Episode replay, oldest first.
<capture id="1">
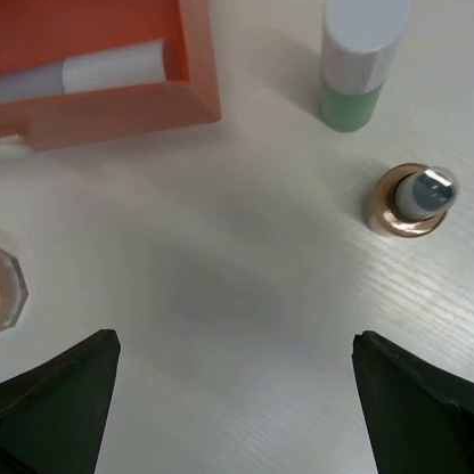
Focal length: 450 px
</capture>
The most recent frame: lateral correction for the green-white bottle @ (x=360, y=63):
Right
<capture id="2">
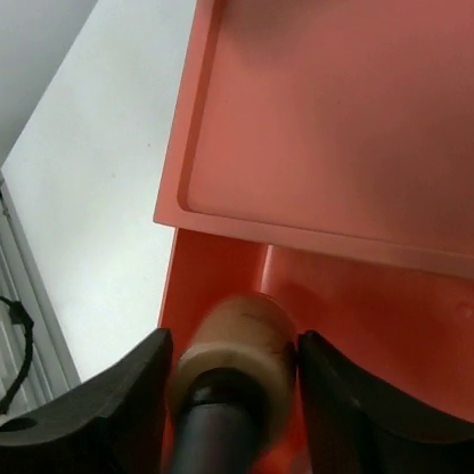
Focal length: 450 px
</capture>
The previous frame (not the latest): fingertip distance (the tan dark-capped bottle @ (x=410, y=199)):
91 mm
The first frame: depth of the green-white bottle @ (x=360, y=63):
164 mm
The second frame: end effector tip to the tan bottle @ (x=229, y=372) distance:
33 mm
